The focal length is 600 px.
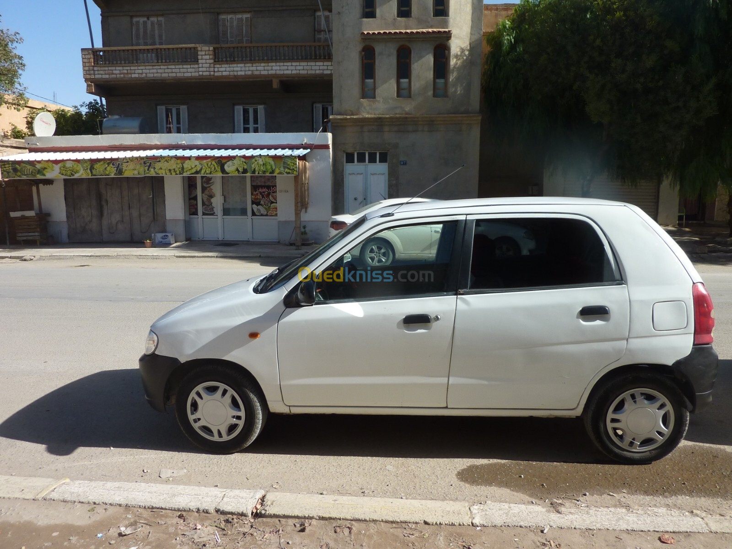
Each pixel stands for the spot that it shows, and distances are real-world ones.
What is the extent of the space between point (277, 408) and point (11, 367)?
378 centimetres

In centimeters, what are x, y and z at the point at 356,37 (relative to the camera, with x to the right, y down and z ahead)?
(-34, -808, 2036)

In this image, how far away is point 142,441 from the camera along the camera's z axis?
4.46 meters

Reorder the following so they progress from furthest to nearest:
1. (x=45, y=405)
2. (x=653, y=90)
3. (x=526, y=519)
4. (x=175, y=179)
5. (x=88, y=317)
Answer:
(x=175, y=179)
(x=653, y=90)
(x=88, y=317)
(x=45, y=405)
(x=526, y=519)

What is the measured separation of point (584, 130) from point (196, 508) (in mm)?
19056

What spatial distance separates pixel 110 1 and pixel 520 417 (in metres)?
24.9

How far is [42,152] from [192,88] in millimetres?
5935

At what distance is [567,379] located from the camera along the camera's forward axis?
389 centimetres

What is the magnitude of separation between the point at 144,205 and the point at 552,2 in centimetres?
1476

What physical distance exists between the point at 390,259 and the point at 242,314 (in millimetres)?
1155

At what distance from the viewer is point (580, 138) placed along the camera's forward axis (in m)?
19.7

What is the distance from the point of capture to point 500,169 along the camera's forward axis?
23.8 metres

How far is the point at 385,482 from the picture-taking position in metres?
3.79

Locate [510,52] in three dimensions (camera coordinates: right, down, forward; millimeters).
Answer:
(5004, -7676, 20625)

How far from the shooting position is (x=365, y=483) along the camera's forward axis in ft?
12.4

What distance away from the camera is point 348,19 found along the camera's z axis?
20375 mm

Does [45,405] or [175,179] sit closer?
[45,405]

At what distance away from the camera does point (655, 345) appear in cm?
381

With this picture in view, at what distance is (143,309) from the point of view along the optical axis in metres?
9.03

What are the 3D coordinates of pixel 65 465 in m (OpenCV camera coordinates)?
(-2.06, 1.31, 4.09)

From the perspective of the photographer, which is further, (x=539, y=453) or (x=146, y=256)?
(x=146, y=256)

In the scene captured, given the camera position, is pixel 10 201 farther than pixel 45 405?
Yes

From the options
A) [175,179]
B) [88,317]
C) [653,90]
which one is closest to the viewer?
[88,317]
